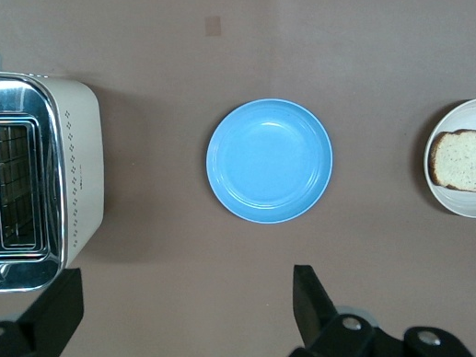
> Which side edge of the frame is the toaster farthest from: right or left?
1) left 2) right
2
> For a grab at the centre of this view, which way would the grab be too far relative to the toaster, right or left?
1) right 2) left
1
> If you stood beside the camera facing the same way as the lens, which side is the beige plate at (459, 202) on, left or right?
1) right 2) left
1
